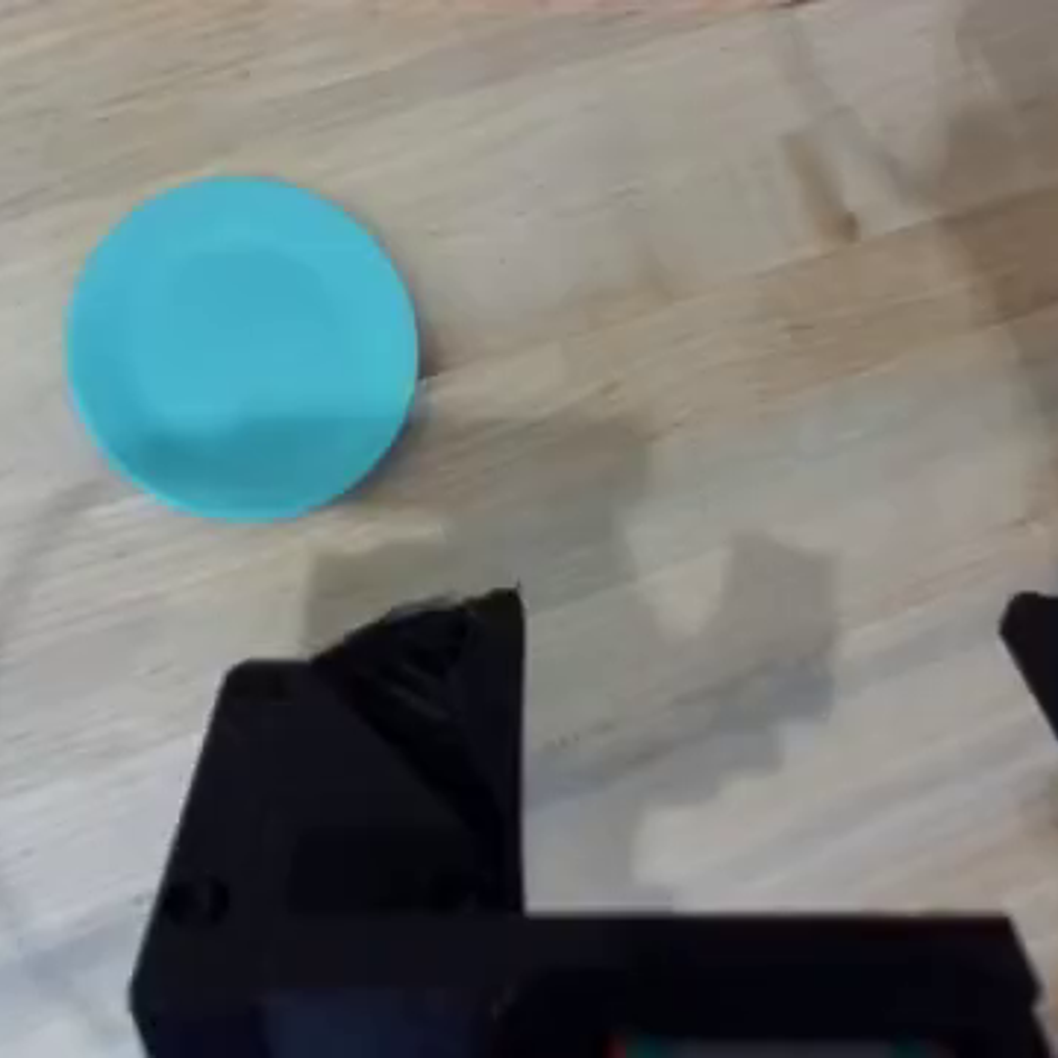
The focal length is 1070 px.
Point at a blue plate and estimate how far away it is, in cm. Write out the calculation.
Location: (242, 312)
Edge pixels: (69, 349), (415, 349)
Size in pixels = 415 − 69 = 346 px
Actual size ≈ 11.4 cm
Depth = focal length × actual size / size in pixels = 1070 × 11.4 / 346 = 35.3 cm
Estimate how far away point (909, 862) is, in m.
0.405
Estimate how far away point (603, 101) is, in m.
0.385
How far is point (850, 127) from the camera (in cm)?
39.9
